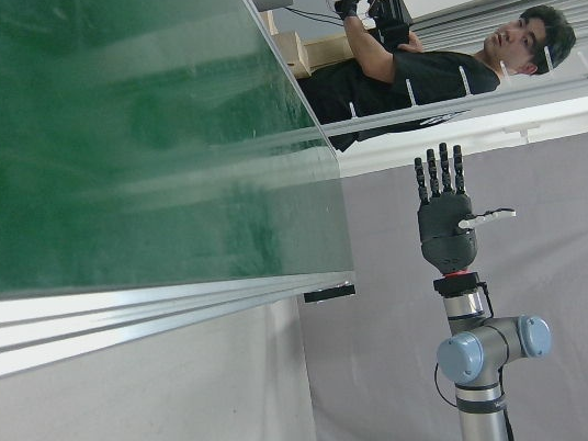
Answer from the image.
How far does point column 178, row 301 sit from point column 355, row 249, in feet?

Approximately 3.9 ft

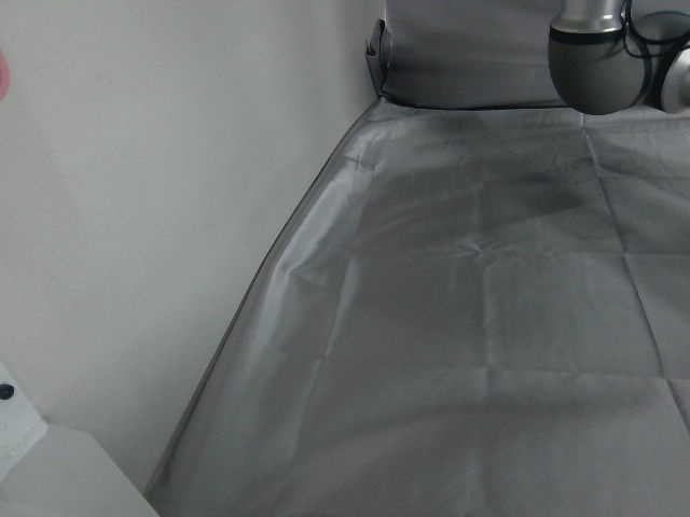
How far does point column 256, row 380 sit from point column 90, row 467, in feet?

Approximately 0.8 ft

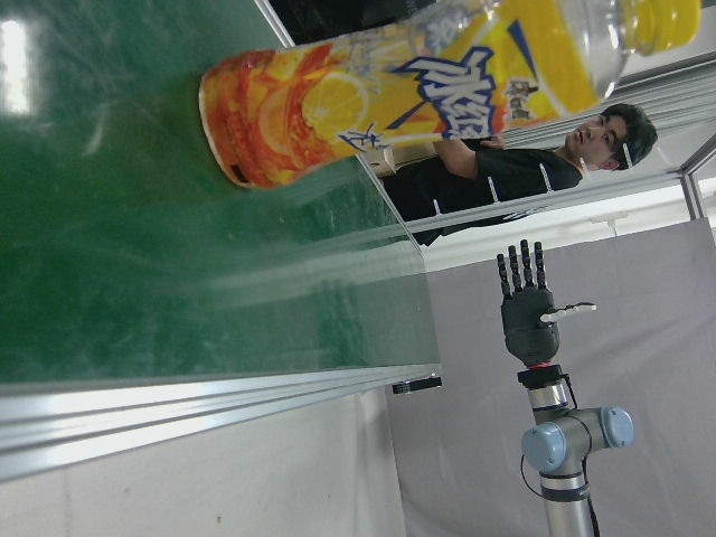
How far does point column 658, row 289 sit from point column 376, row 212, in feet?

Approximately 3.3 ft

